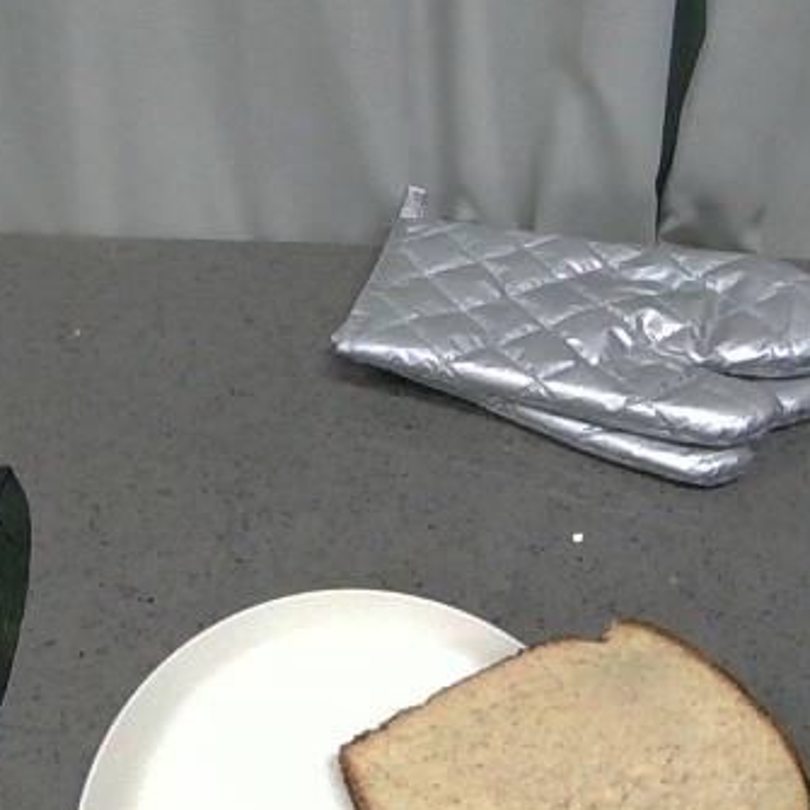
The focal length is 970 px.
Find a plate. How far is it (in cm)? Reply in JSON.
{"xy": [216, 782], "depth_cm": 34.3}
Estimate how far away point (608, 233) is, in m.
0.637
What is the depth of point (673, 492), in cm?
47.3
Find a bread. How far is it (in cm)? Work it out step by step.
Pixel: (612, 758)
Endpoints: (342, 750), (794, 750)
Size in pixels = 794 - 342 = 452 px
Actual size ≈ 15.2 cm
Distance from the camera = focal length × actual size / size in pixels = 970 × 15.2 / 452 = 32.6 cm
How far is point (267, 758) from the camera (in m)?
0.351
